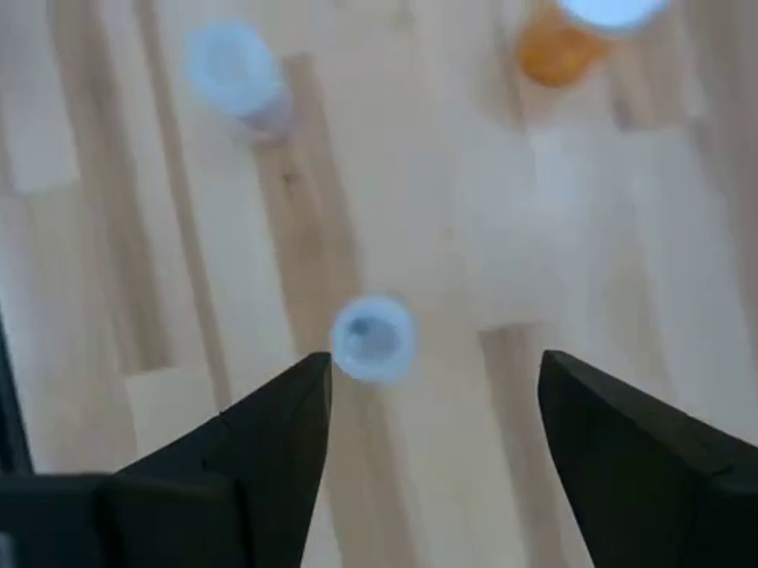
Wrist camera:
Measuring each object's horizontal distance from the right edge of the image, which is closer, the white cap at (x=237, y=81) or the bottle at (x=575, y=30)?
the bottle
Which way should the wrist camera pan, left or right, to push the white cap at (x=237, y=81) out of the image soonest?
right
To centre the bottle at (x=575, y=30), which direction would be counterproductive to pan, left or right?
left
